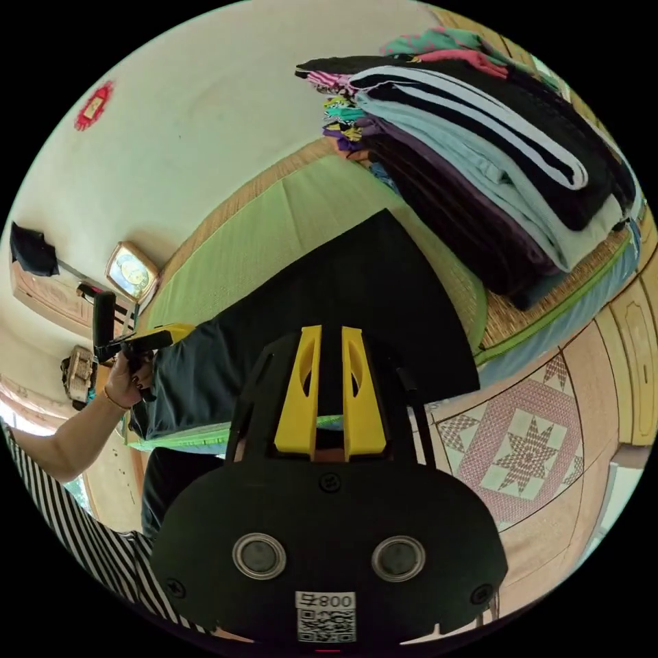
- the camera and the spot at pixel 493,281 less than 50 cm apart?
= yep
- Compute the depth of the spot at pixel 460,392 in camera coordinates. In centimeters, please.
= 21.0
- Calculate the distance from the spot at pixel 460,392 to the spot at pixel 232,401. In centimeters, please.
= 40.9
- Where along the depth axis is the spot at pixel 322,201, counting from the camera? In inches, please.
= 18.3
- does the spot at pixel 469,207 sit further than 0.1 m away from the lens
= yep
